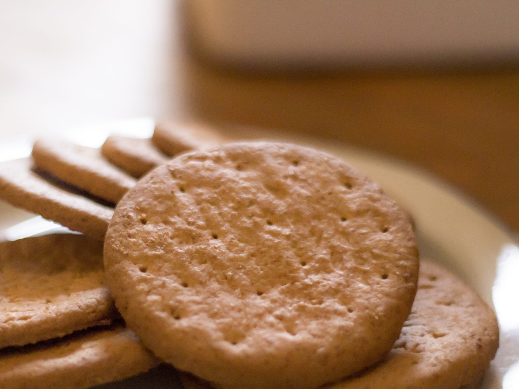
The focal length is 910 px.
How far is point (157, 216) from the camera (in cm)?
20.9
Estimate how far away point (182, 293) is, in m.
0.20
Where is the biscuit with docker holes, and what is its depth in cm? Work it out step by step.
Pixel: (261, 267)
Endpoints: (105, 245), (414, 286)
Size in the image = √((414 - 105)² + (286 - 245)²) = 312 px
True size ≈ 6.9 cm
Depth = focal length · true size / size in the image = 910 · 6.9 / 312 = 20.1 cm
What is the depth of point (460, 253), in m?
0.25
